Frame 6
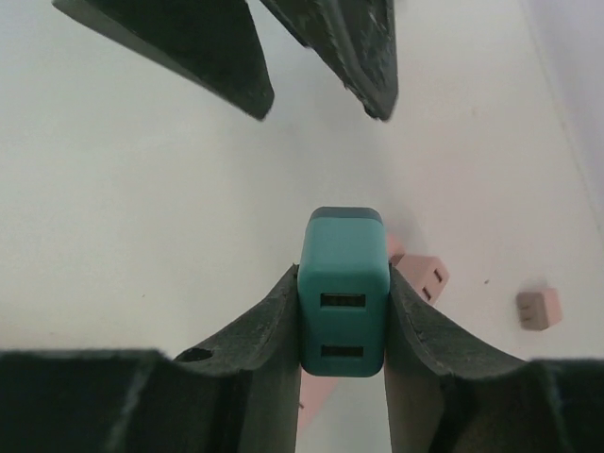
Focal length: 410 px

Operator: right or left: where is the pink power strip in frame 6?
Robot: Right.
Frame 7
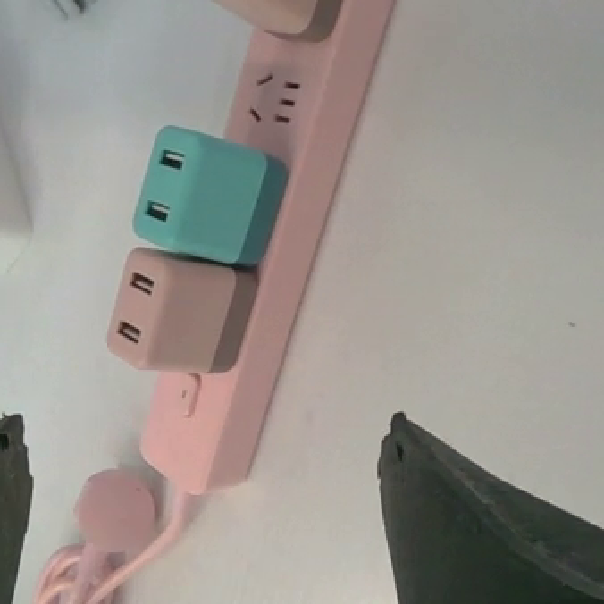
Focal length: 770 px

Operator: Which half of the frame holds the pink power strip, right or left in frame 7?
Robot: Left.
